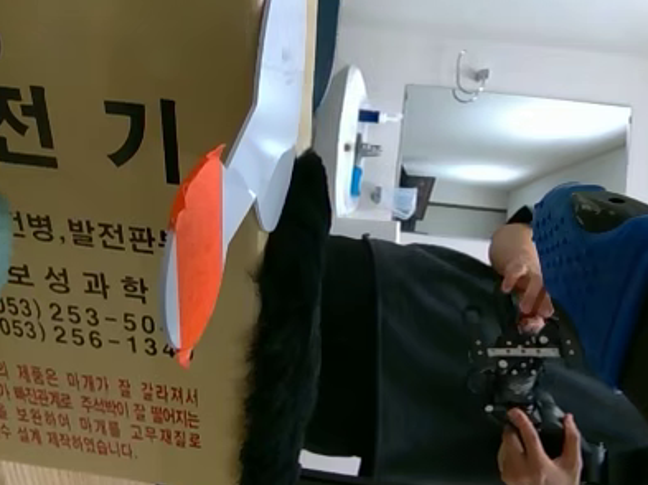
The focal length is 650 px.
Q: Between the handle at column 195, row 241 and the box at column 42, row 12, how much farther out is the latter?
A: 0.03 meters.
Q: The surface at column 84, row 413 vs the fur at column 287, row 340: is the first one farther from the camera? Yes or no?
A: Yes.
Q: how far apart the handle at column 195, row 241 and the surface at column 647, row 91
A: 2.83 meters.
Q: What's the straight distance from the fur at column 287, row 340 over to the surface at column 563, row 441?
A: 0.83 meters.
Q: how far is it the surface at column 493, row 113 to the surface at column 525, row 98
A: 0.15 meters.
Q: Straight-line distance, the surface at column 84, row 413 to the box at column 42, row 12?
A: 0.12 meters.
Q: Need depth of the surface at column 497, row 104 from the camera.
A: 2.67 meters.
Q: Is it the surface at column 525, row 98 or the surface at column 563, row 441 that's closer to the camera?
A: The surface at column 563, row 441.
